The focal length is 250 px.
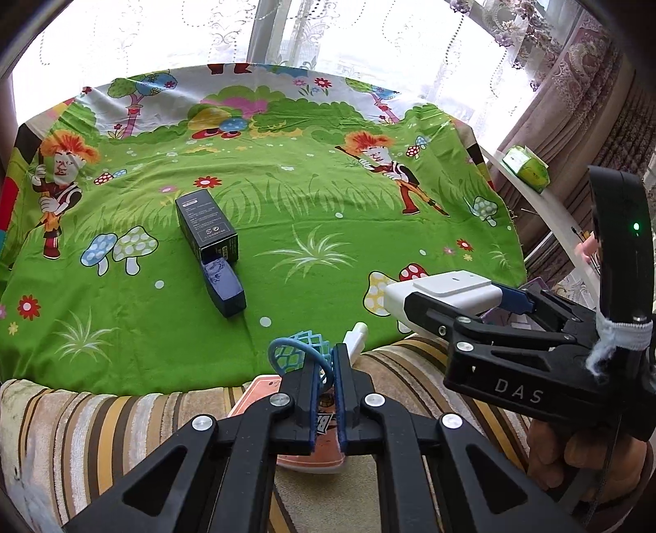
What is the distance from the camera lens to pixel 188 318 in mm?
198

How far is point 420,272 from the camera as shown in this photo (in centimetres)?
30.2

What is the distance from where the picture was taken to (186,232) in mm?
229

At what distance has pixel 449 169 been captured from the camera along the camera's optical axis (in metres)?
0.444

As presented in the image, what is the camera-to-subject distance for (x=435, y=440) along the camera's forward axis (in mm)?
60

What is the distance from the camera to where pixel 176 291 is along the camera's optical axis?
0.685ft

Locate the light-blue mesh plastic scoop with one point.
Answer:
[299,355]

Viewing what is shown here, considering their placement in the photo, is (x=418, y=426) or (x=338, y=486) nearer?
(x=418, y=426)

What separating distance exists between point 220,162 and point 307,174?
0.462 feet

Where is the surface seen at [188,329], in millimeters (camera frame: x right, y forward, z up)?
(-115, 192, -39)

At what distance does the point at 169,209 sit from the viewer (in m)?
0.261

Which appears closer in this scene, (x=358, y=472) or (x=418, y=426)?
(x=418, y=426)

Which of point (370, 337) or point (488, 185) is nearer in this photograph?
point (370, 337)

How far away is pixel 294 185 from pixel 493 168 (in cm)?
90.4

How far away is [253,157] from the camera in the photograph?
1.211 feet

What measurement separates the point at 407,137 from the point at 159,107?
1.780ft

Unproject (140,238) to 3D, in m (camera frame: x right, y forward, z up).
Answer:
(-0.206, 0.227, 0.051)

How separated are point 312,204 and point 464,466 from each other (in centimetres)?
32.3
